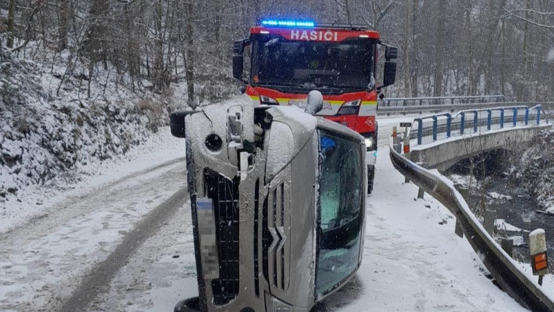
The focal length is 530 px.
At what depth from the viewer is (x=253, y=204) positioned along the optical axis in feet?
11.9

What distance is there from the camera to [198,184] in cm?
363

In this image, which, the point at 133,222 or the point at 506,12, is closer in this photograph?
the point at 133,222

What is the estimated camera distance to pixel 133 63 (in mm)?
20953

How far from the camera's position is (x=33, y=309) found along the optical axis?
187 inches

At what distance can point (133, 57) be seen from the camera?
68.4ft

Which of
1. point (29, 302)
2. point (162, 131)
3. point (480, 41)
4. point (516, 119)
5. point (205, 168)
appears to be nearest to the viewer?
point (205, 168)

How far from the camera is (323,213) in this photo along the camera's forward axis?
418 cm

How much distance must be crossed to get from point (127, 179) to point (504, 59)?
50794mm

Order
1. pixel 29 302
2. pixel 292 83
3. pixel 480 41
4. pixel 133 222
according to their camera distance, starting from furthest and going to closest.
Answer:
pixel 480 41, pixel 292 83, pixel 133 222, pixel 29 302

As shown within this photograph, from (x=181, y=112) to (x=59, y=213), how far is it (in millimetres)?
5368

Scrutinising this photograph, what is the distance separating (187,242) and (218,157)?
146 inches

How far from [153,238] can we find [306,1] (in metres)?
37.6

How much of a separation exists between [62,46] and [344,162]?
1497 centimetres

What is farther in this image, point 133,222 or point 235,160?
point 133,222

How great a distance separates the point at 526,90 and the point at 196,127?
178ft

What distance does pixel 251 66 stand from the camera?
34.6ft

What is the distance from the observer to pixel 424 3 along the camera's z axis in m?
50.3

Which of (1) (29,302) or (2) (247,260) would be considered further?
(1) (29,302)

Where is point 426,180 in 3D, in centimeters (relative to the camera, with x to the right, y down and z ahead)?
(268, 43, 952)

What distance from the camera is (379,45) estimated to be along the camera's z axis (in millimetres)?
11312

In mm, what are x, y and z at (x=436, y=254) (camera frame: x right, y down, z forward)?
(2196, 1363, 7305)

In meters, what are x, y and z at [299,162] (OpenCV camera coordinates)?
(0.15, 0.05, 3.66)
